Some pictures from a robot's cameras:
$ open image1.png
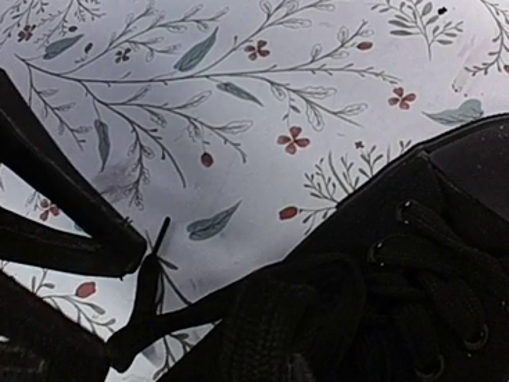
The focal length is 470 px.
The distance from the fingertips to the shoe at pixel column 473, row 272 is 67 millimeters.
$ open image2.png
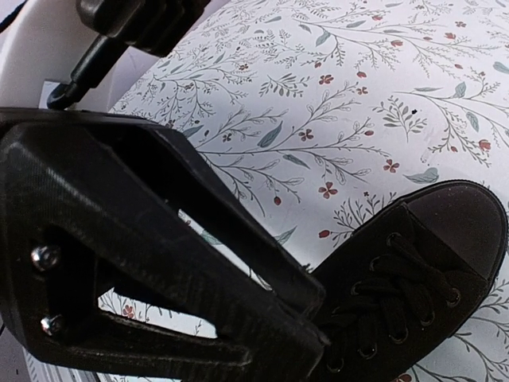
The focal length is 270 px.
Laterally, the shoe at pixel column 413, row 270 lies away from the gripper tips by 75 millimeters to the right.
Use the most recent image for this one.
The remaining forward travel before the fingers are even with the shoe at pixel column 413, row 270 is 22 millimeters.
